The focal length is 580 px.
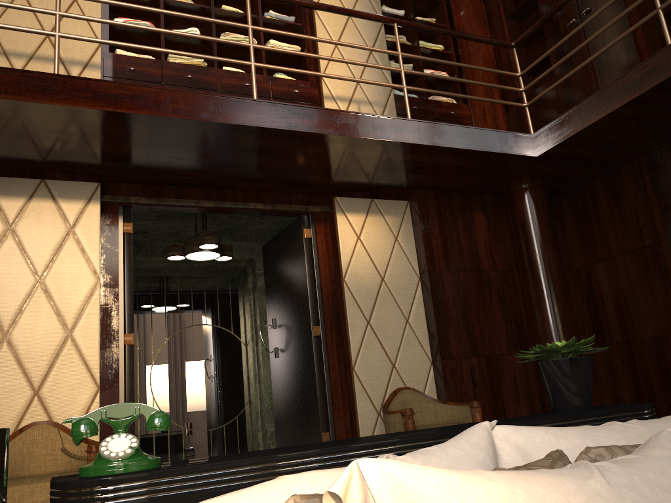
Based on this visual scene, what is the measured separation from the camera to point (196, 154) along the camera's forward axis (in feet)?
10.8

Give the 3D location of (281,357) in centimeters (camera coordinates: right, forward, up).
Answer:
(-40, 427, -78)

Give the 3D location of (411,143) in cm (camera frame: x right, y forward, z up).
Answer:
(45, 345, 64)

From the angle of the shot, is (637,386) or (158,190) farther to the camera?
(637,386)

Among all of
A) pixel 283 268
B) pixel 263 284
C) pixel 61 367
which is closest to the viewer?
pixel 61 367

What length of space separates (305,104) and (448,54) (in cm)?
162

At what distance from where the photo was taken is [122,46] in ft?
9.61

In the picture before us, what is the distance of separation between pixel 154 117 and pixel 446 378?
242cm

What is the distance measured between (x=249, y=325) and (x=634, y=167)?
339 cm

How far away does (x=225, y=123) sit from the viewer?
9.79 feet

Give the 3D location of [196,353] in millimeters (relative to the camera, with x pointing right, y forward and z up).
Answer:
(-1244, 5216, -921)

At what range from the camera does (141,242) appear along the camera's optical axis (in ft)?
16.3

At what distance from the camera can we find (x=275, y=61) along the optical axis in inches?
175

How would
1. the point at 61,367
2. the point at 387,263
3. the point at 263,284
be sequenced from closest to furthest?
the point at 61,367 < the point at 387,263 < the point at 263,284

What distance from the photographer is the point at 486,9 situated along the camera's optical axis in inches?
207

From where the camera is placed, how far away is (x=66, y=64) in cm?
350

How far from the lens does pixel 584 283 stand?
4465 mm

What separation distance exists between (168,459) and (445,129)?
3.51 metres

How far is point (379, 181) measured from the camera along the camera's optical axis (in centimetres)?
398

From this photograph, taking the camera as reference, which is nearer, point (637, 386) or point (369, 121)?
point (369, 121)

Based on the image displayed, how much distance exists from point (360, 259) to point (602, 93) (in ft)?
5.83

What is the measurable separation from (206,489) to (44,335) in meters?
2.35

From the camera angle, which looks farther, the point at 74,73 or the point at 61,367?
the point at 74,73
